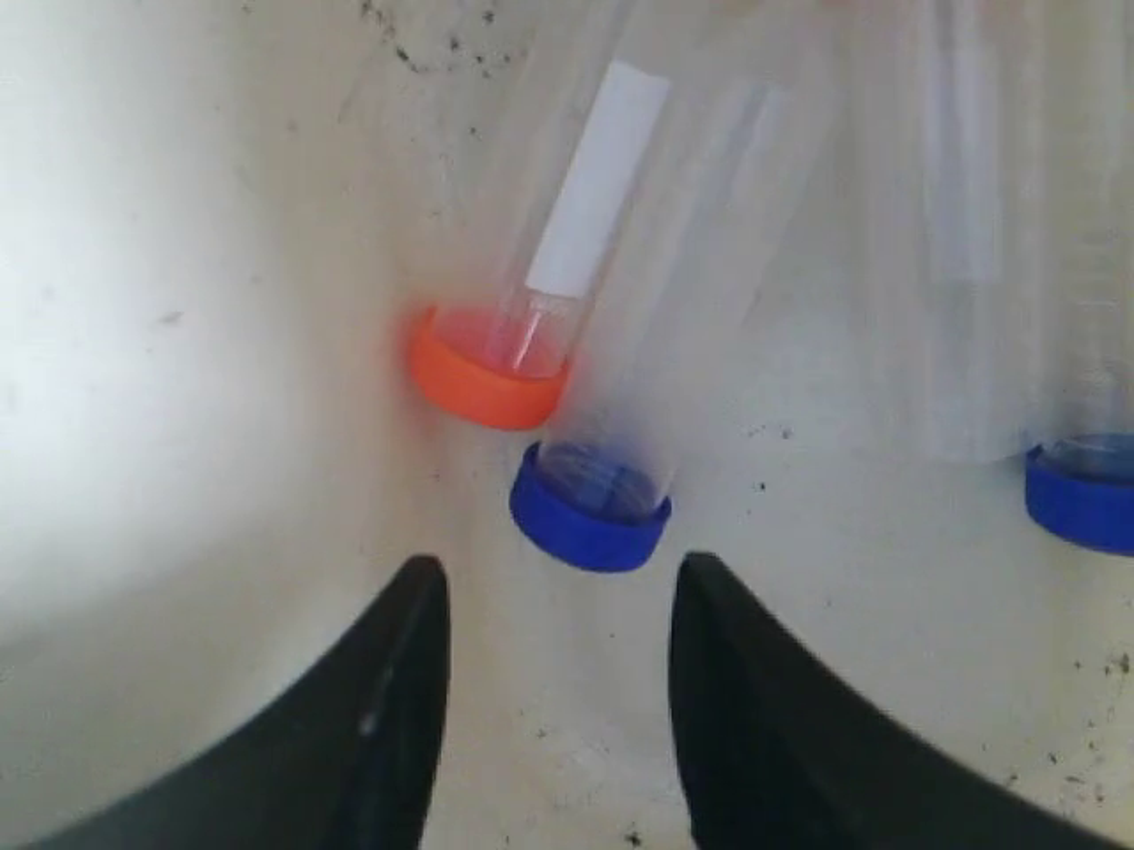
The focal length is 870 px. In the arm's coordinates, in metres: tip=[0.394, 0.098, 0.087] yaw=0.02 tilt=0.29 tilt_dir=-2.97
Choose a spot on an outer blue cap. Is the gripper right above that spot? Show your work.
Outer blue cap: at (1081, 498)
Where the gripper would land: (667, 388)
Offset right in the image ≈ 0.081 m
Offset up in the image ≈ -0.005 m
Image right, in the arm's axes = (cos(yaw), sin(yaw)) = (cos(0.02), sin(0.02)) = (1.000, 0.020)
Image up, in the arm's axes = (-sin(yaw), cos(yaw)) = (-0.020, 1.000)
Move = offset right × image right + offset up × image up = 0.081 × (1.000, 0.020) + (-0.005) × (-0.020, 1.000) = (0.081, -0.003) m
New position = tip + move = (0.394, 0.098) + (0.081, -0.003) = (0.475, 0.095) m
Length of the move = √(0.081² + (-0.003)²) = 0.081 m
Lined up (within 0.02 m)? 0.081 ≥ 0.02, so no
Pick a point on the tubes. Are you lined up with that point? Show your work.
Tubes: at (603, 232)
Where the gripper would land: (667, 388)
Offset right in the image ≈ -0.016 m
Offset up in the image ≈ 0.034 m
Image right, in the arm's axes = (cos(yaw), sin(yaw)) = (cos(0.02), sin(0.02)) = (1.000, 0.020)
Image up, in the arm's axes = (-sin(yaw), cos(yaw)) = (-0.020, 1.000)
Move = offset right × image right + offset up × image up = -0.016 × (1.000, 0.020) + 0.034 × (-0.020, 1.000) = (-0.017, 0.034) m
New position = tip + move = (0.394, 0.098) + (-0.017, 0.034) = (0.377, 0.132) m
Length of the move = √((-0.017)² + 0.034²) = 0.038 m
Lined up (within 0.02 m)? 0.038 ≥ 0.02, so no
